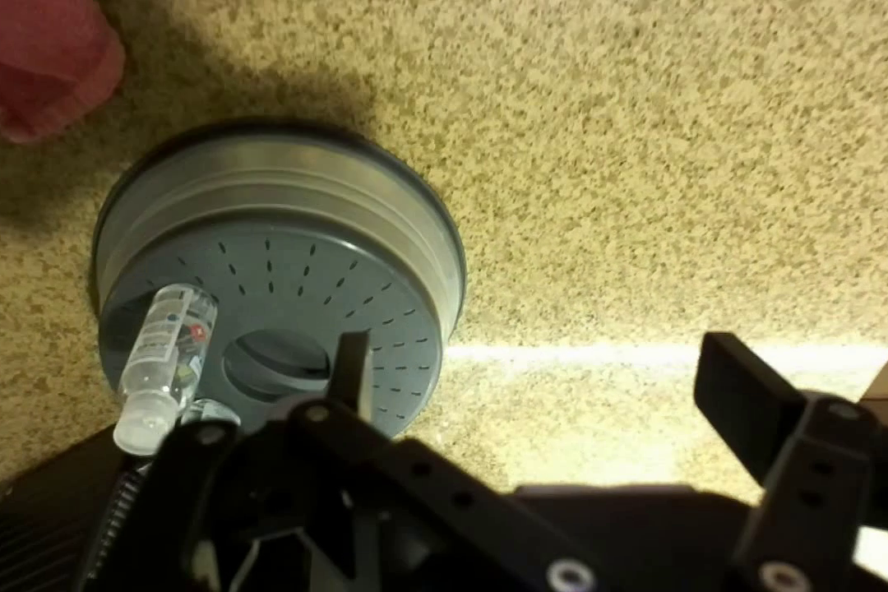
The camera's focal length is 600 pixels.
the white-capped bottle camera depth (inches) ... 11.5
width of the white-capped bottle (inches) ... 1.3
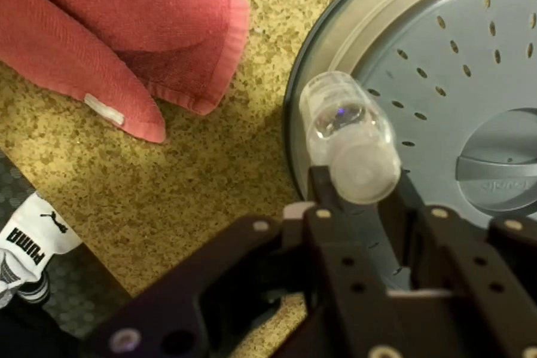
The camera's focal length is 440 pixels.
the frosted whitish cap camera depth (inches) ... 6.0
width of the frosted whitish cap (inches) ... 1.0
